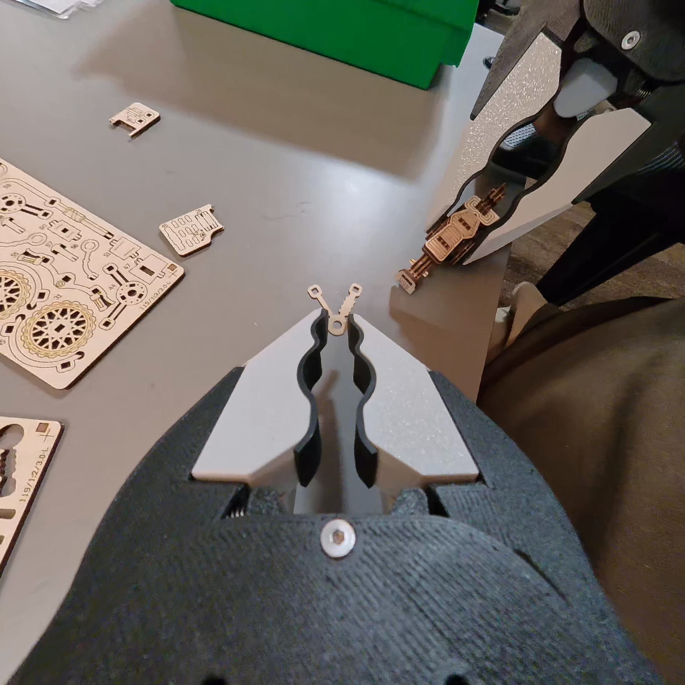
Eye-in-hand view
Checking: how far is the model at pixel [442, 243] from my camera right now? (in meters) Leave out the unit.
0.178

how far between the model at pixel [442, 243] and pixel [321, 321]
(in meters) Leave out the unit.
0.104

Camera-to-green box at pixel [334, 33] range? (in meters) Leave out the unit.
0.267

Pixel [0, 54] is how far from the camera? (in meters) Leave out the unit.
0.222

What is the range offset of the grey table at pixel [259, 178] behind pixel [321, 321]? (in meters) Leave out the unit.
0.095

